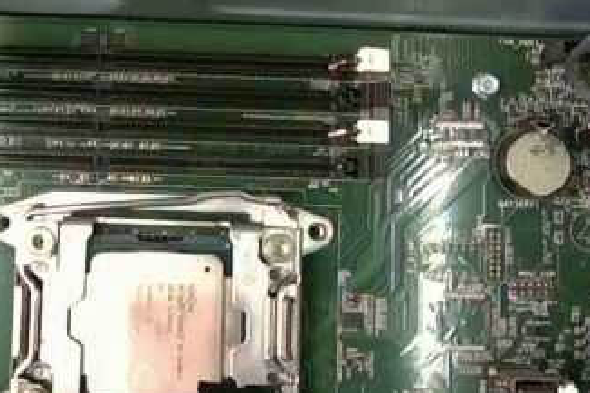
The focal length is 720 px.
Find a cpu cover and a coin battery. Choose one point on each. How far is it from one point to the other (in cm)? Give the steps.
Cpu cover: pixel (47, 317), depth ≈ 20.5 cm
Coin battery: pixel (532, 165), depth ≈ 21.4 cm
Gap across the image ≈ 15.0 cm
Depth gap = 21.4 - 20.5 = 0.9 cm
Total distance = √(gap across the image² + depth gap²) = √(15.0² + 0.9²) = 15.0 cm
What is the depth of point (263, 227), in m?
0.210
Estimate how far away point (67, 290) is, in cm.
20.6
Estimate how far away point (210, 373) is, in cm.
20.4
